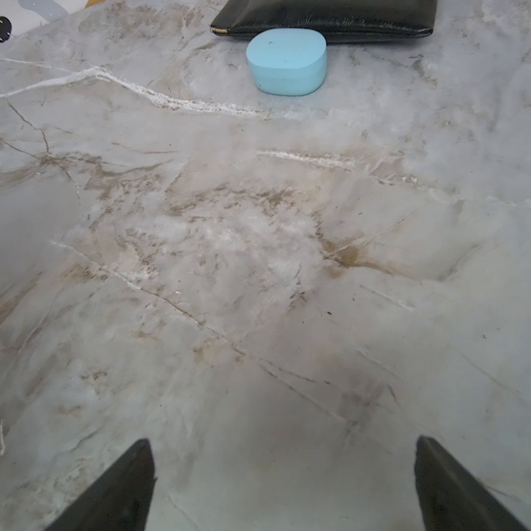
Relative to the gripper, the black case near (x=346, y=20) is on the right.
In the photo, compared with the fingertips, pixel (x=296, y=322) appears higher.
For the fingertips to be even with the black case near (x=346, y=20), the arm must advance 21.9 cm.
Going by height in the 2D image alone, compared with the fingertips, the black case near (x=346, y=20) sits higher.
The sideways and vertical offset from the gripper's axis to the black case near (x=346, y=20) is 4.2 cm to the right and 14.2 cm up.
